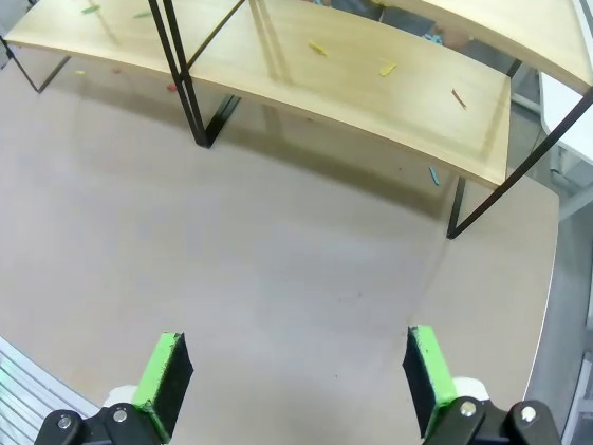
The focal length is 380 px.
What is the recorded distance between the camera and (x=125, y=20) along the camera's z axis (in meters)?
0.472

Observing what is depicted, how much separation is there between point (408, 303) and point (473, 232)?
157mm

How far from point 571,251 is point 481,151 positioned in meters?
1.575

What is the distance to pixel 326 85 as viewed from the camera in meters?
0.427

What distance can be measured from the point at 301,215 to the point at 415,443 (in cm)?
35.7

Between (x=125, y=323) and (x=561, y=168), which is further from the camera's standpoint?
(x=561, y=168)

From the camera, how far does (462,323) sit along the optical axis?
19.32 inches

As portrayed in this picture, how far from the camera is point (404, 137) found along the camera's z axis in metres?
0.403

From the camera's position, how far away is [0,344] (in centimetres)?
57.7

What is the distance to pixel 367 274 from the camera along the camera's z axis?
514 millimetres

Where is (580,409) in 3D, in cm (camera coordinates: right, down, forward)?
(125.3, 80.6, 118.5)

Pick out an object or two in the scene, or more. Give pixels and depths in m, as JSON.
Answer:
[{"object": "shelves", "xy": [372, 80], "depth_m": 0.434}]

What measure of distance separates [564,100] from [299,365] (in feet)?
2.575

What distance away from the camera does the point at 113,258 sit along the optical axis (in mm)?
509

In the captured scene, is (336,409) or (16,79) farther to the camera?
(16,79)

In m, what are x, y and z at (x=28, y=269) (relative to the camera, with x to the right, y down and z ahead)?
(-0.424, 0.071, 0.495)

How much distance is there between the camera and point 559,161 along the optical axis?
5.010 ft

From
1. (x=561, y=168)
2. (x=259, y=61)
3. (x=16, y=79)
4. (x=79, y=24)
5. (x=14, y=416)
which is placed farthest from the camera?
(x=561, y=168)
